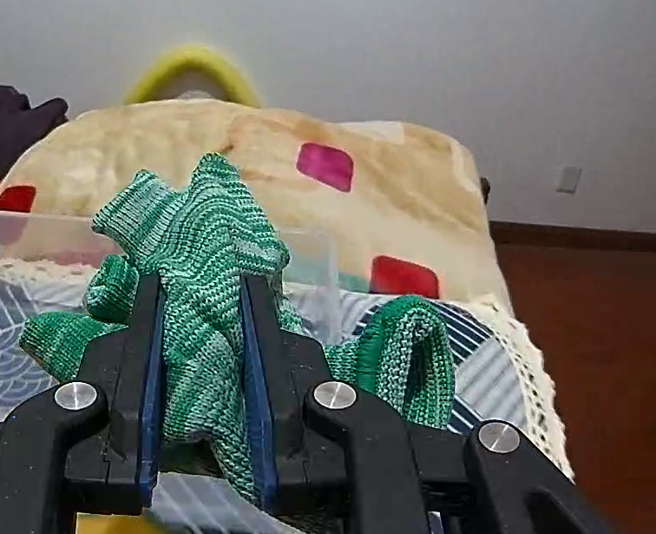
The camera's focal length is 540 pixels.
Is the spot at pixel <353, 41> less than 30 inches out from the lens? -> no
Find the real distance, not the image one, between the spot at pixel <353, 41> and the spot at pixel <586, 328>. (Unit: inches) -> ~43.3 inches
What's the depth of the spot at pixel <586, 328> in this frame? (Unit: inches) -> ~59.1 inches
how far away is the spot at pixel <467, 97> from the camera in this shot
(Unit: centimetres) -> ~154.5 centimetres
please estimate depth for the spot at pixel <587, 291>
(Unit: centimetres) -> ~165.7 centimetres
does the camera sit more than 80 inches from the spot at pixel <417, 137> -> no
